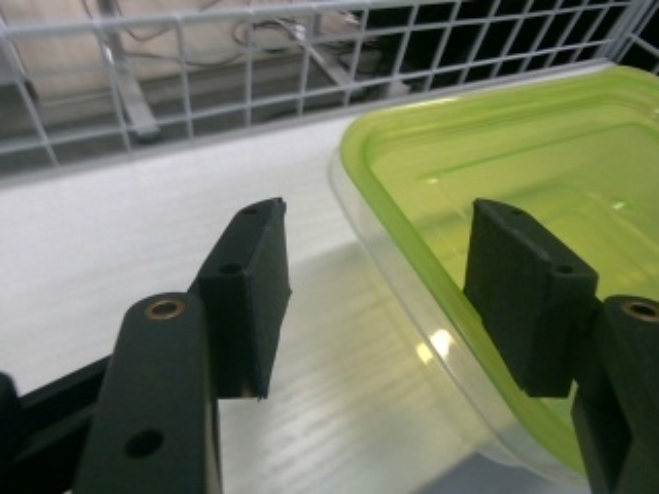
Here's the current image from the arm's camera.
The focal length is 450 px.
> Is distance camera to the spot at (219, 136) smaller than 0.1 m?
No
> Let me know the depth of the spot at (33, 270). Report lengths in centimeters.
14.4 cm
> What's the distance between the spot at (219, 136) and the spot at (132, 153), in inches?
1.4 in
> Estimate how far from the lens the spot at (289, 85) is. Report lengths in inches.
8.9 in
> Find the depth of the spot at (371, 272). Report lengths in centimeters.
16.3 cm
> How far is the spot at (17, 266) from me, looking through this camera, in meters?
0.144 m
